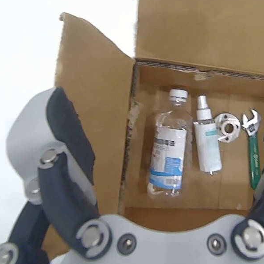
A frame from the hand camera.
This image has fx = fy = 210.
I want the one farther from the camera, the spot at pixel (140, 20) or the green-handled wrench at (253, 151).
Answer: the green-handled wrench at (253, 151)
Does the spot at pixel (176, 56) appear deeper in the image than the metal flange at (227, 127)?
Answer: no
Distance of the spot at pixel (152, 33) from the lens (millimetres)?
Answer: 200 millimetres
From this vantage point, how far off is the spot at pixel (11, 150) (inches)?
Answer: 3.7 inches
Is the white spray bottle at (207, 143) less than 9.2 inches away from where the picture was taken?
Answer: no
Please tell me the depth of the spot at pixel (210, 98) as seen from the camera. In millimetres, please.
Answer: 387 millimetres
